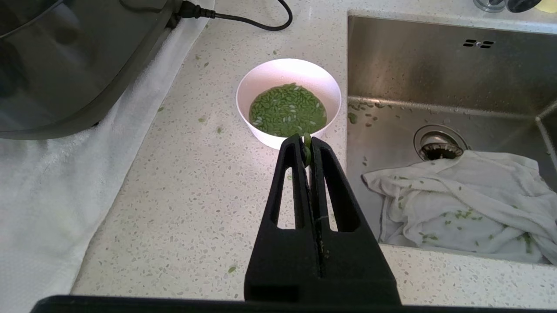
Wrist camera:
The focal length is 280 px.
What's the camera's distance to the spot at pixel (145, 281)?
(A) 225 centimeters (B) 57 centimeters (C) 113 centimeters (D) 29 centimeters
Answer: D
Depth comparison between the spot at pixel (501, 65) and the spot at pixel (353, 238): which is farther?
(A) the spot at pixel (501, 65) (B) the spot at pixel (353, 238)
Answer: A
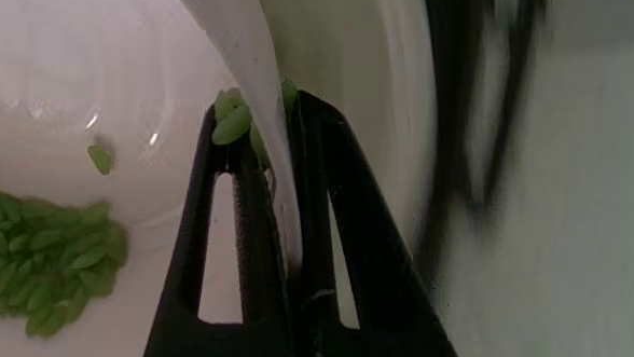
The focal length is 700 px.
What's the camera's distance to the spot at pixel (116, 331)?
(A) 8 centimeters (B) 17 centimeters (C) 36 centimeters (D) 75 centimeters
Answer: B
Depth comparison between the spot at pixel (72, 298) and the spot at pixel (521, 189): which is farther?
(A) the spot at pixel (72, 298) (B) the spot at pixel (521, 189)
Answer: B
